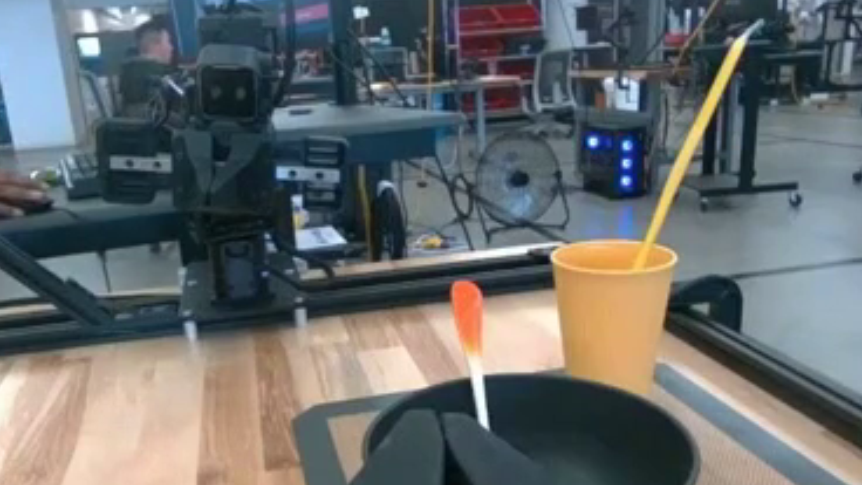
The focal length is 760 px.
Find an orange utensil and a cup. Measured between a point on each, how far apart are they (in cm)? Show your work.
Orange utensil: pixel (467, 298), depth: about 44.3 cm
Cup: pixel (612, 298), depth: about 48.5 cm
Gap across the image: about 9.9 cm
Depth gap = 48.5 - 44.3 = 4.2 cm
Straight-line distance = sqrt(gap across the image^2 + depth gap^2) = sqrt(9.9^2 + 4.2^2) = 10.8 cm
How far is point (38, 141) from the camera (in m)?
4.50
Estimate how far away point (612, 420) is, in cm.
37.2
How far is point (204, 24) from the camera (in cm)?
60.2
